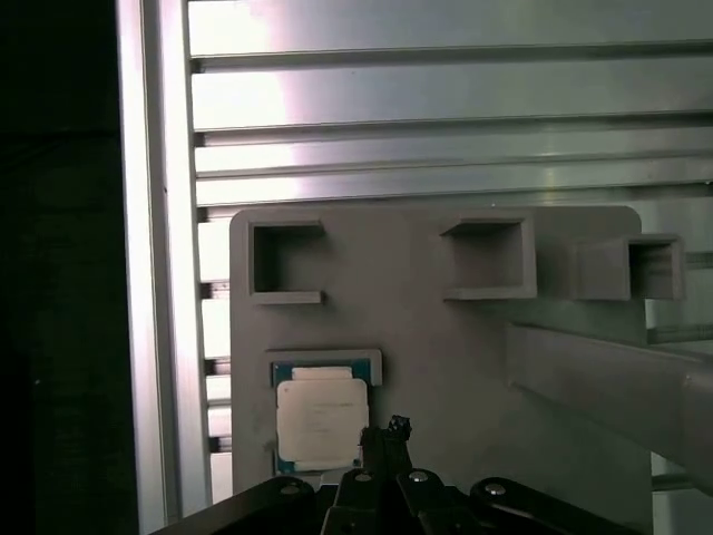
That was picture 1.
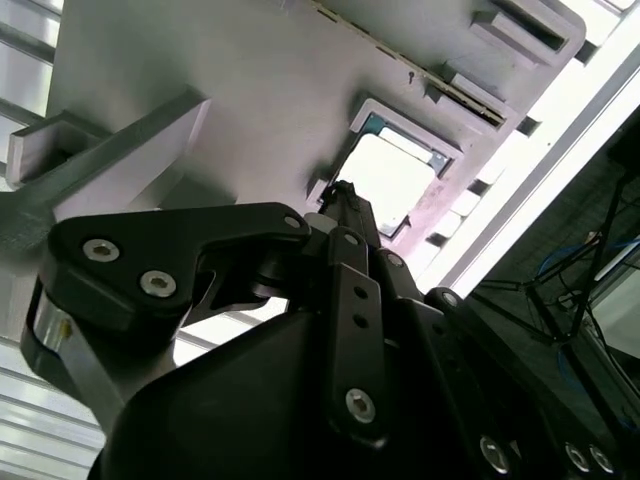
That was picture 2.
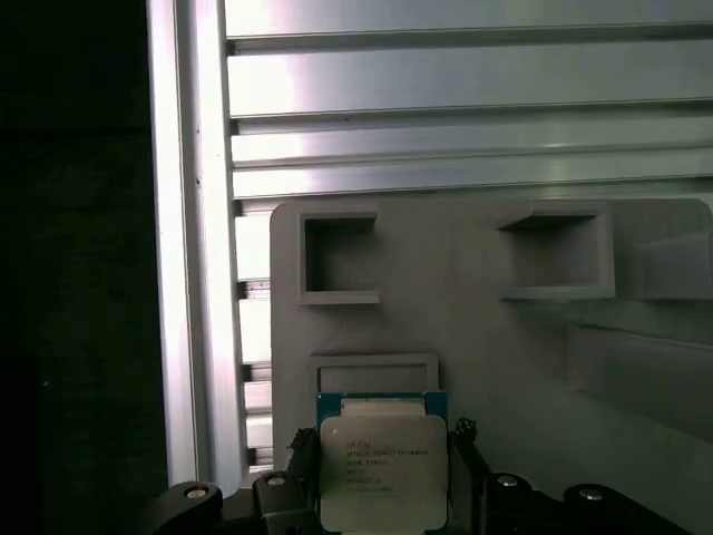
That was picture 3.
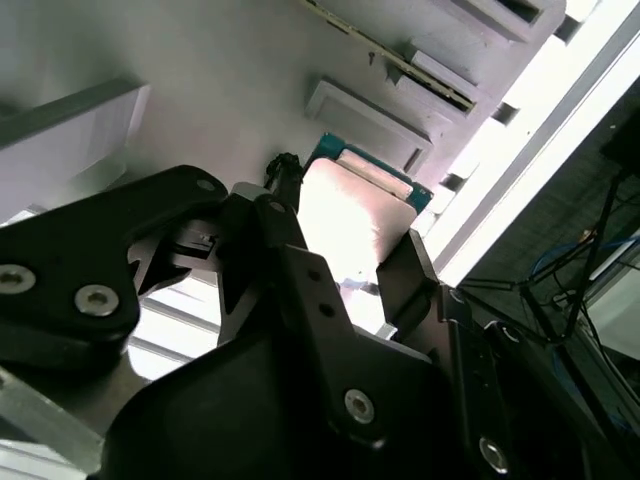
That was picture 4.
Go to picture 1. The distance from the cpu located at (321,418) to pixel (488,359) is 9.1 centimetres.
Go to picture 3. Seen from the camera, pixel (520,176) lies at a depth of 22.0 centimetres.
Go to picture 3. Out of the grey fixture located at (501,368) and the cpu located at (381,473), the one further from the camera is the grey fixture.
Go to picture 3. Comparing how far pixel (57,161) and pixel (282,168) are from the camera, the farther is pixel (57,161).
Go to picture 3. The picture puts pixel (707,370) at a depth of 13.2 centimetres.
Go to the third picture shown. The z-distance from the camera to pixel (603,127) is 22.3 centimetres.
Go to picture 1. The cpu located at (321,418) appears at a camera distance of 20.9 centimetres.
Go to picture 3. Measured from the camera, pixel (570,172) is 22.2 centimetres away.
